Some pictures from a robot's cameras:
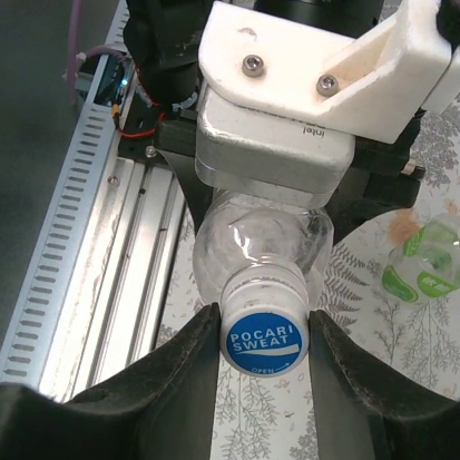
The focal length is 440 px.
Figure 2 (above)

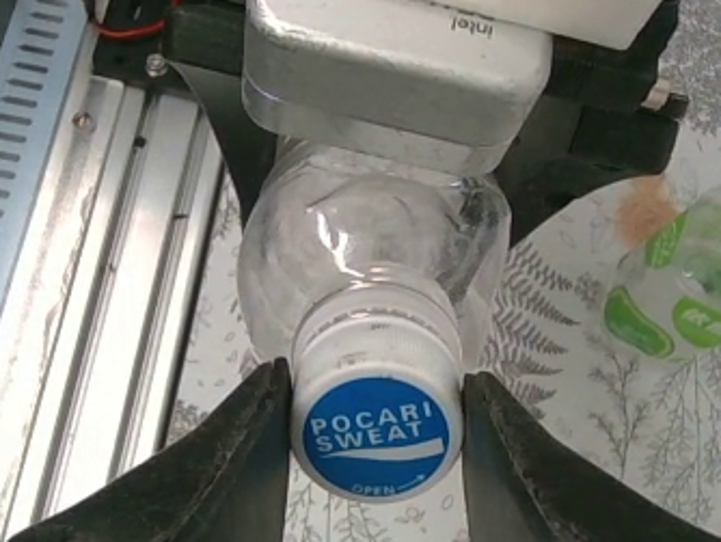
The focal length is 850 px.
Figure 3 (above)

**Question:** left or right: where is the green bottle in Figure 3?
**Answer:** right

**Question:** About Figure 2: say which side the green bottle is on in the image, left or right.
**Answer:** right

